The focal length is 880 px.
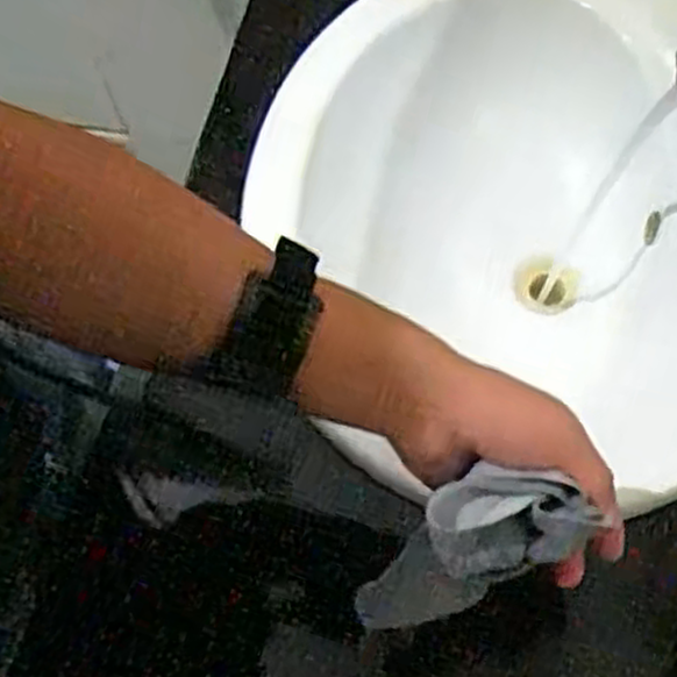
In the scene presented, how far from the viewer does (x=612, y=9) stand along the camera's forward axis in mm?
771

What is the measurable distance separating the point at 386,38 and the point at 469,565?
2.029 ft

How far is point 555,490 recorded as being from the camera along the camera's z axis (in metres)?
0.41

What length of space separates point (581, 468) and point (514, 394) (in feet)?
0.16

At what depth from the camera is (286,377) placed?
0.44 meters

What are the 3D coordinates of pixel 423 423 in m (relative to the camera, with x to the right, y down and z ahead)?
(0.043, 0.042, 0.429)

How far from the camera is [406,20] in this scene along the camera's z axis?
0.87 meters

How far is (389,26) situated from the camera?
88.0 centimetres

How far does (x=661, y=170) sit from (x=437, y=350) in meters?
0.42

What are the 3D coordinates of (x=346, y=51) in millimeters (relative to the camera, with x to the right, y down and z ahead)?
(12, -281, 910)

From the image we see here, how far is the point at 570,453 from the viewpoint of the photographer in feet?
1.36

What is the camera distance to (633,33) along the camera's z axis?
0.75m

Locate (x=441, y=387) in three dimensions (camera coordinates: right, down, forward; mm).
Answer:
(51, 24, 424)

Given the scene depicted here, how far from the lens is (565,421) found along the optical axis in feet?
1.39

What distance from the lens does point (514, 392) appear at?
0.42 metres
